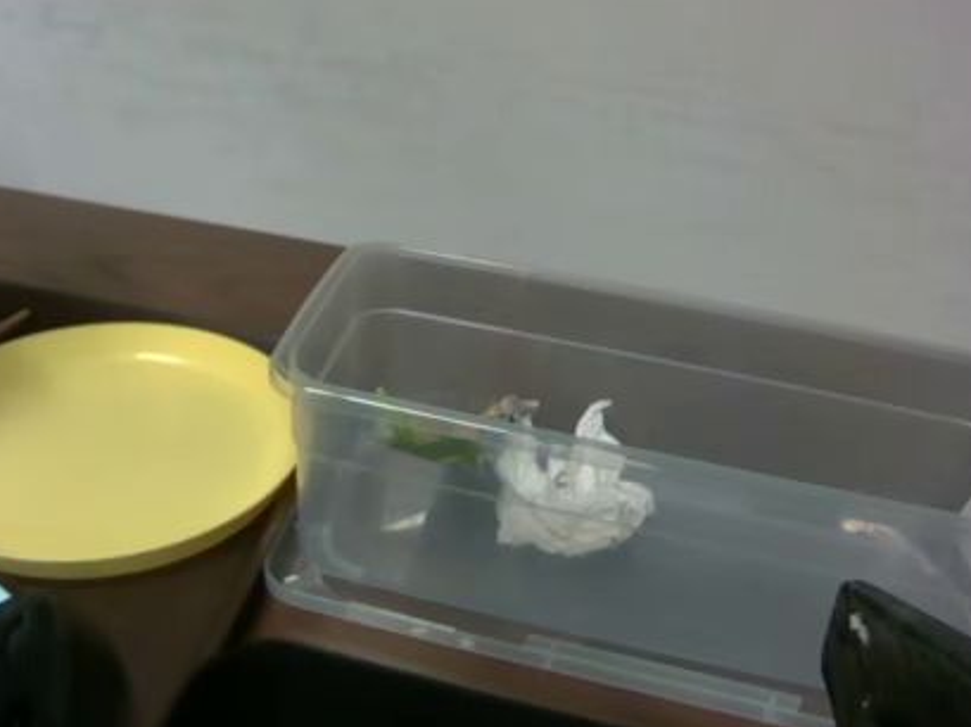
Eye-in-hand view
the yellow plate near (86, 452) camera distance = 36.6 cm
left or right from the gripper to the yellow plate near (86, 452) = left
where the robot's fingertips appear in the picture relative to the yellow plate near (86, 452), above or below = below
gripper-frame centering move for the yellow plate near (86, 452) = left: 16.6 cm, down: 11.5 cm
